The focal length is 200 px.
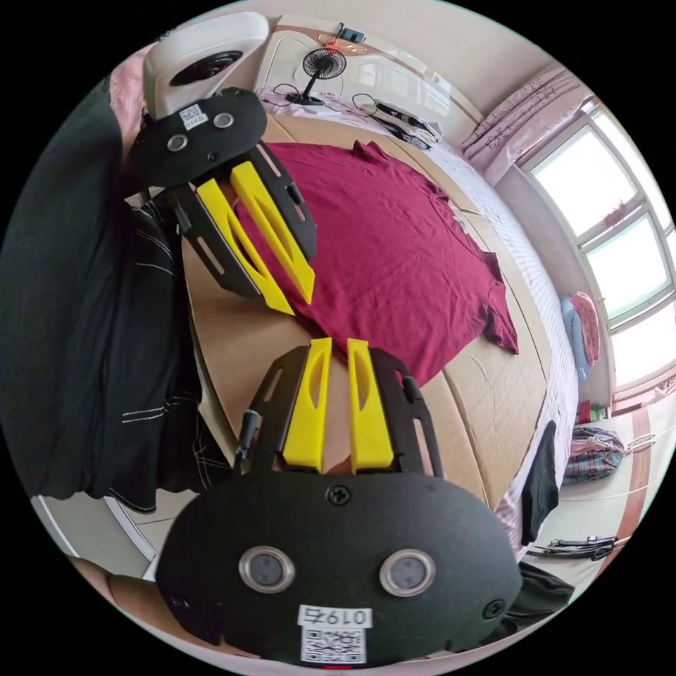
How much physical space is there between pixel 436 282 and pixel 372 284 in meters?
0.162

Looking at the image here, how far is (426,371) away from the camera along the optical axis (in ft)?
0.942

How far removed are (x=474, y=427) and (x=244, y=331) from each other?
0.430 metres

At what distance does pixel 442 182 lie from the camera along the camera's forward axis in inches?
26.47

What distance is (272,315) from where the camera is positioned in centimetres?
25.0

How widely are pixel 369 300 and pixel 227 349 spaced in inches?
8.34

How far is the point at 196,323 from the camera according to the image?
0.706 feet

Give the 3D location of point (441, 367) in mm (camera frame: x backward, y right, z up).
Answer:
(-301, 170, -40)

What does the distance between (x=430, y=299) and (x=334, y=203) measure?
26.6cm

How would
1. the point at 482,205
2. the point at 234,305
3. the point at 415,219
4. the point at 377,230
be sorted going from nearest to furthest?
the point at 234,305
the point at 377,230
the point at 415,219
the point at 482,205

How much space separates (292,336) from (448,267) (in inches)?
15.43

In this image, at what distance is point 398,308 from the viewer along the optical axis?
0.310 meters

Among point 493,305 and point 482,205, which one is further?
point 482,205

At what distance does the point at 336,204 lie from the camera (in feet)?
1.107

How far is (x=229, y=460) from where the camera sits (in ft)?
0.603

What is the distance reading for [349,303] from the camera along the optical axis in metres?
0.284

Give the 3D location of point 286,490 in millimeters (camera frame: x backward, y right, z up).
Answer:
(-45, -15, -41)

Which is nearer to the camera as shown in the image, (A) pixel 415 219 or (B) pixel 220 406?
(B) pixel 220 406

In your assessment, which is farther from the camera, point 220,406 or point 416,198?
point 416,198

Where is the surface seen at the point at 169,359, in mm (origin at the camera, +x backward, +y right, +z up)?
(-192, -212, -20)

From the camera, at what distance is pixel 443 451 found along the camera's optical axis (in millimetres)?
275

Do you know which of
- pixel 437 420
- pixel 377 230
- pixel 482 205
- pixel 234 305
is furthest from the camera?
pixel 482 205

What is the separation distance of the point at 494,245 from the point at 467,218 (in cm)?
18.8
